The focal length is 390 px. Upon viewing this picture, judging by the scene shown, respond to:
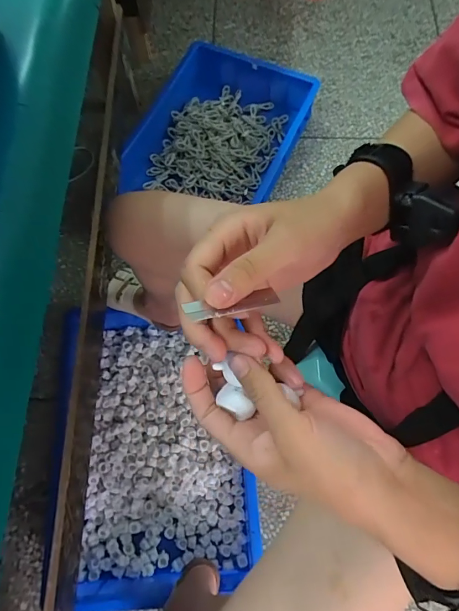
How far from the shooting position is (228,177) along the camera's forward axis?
110.3 cm

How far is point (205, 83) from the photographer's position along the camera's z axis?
112.2 cm

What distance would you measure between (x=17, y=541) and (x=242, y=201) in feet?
3.232

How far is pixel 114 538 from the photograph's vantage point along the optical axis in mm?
841

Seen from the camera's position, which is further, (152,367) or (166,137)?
(166,137)

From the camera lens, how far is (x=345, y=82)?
4.076 ft

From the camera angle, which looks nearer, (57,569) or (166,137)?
(57,569)

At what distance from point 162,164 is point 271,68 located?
40.9 centimetres

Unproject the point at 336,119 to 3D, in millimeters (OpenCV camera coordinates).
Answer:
(325, -567, 1197)

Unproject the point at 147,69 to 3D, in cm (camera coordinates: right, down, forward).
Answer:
(-25.4, -73.2, 122.0)

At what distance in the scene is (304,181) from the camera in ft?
3.723

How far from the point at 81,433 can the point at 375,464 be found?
32.39 inches

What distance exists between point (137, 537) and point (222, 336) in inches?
31.67

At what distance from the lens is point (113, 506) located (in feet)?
2.805

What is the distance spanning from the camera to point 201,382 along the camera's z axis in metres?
0.249

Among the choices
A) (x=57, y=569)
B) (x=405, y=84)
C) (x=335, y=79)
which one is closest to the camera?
(x=405, y=84)

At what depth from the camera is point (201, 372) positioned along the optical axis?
0.818 ft

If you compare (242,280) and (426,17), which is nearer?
(242,280)

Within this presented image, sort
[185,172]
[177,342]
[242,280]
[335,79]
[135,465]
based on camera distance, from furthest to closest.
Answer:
[335,79] > [185,172] > [177,342] > [135,465] > [242,280]

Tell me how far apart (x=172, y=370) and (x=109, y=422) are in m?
0.181

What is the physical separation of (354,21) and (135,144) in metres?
0.879

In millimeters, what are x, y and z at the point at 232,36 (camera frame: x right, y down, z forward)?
(10, -891, 1302)

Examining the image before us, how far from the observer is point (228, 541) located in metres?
0.838
